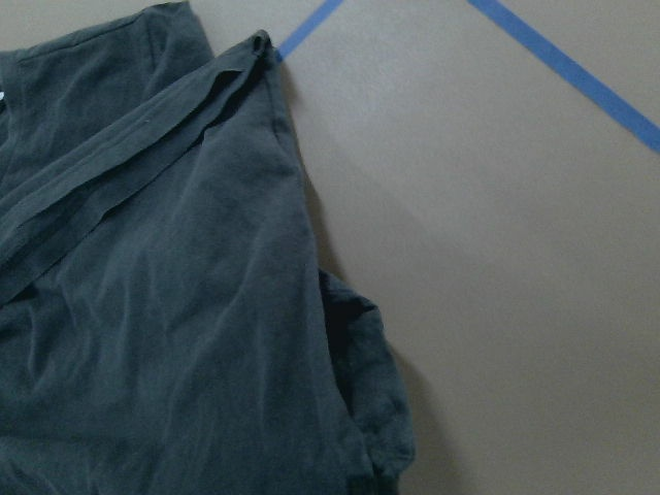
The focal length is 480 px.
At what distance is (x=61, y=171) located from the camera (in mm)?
320

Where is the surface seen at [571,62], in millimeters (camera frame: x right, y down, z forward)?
(122, -94, 242)

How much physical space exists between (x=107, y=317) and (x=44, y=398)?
0.201 feet

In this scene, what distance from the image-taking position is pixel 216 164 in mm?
275

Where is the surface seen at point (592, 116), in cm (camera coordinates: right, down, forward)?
(12.9, -6.4, 23.5)

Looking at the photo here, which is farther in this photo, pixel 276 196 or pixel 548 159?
pixel 276 196

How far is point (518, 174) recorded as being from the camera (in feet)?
0.791

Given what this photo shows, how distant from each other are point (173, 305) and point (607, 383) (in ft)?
0.714

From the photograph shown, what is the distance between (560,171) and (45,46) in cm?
36.7

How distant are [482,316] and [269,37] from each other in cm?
21.5

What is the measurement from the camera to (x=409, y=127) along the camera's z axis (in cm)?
26.4

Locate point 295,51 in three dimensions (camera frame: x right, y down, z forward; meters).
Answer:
(-0.022, -0.122, 0.298)

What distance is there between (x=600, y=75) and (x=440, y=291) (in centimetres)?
13.3

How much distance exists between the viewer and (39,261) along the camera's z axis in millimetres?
309

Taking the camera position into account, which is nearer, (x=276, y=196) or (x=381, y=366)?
(x=381, y=366)

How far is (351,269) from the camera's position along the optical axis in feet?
0.855

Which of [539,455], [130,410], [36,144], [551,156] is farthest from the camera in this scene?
[36,144]

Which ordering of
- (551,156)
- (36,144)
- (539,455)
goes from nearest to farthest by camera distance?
(539,455)
(551,156)
(36,144)

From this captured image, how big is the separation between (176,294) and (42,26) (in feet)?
0.909

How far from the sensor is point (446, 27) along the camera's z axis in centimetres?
26.8

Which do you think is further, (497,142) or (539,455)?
(497,142)

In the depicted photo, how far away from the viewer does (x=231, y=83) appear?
0.302 metres

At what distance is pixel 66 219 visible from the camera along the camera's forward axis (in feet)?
1.016
